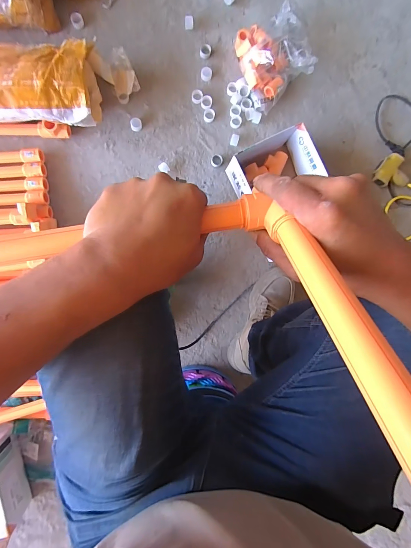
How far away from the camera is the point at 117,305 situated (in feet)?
0.684

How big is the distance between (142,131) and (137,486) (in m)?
0.741

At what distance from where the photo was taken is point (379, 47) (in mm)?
803

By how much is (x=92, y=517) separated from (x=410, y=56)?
123.3 cm

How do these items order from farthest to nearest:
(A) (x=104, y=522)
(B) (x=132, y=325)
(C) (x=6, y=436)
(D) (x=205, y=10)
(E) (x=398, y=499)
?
1. (E) (x=398, y=499)
2. (D) (x=205, y=10)
3. (C) (x=6, y=436)
4. (A) (x=104, y=522)
5. (B) (x=132, y=325)

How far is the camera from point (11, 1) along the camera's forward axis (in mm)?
624

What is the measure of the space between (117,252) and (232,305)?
0.588 meters

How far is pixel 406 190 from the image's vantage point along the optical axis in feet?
2.613

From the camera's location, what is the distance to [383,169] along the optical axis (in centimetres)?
77.6

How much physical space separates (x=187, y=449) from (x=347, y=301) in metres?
0.332

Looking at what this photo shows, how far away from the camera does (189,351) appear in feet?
2.505

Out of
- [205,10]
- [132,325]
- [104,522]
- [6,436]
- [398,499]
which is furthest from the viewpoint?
[398,499]

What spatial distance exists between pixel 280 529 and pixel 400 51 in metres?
1.120

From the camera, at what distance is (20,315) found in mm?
176

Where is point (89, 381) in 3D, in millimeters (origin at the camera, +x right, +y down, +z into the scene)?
(-99, 91, 246)

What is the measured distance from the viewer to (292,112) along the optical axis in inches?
30.60

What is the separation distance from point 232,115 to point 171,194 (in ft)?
2.118

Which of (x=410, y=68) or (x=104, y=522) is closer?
(x=104, y=522)

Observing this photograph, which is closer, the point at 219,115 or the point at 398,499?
the point at 219,115

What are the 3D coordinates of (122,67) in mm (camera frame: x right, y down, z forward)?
(-196, -485, 672)

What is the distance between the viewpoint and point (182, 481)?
1.171 feet

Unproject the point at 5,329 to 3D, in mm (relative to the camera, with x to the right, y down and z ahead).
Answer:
(-121, 34, 174)

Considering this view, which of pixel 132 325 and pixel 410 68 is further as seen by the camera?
pixel 410 68
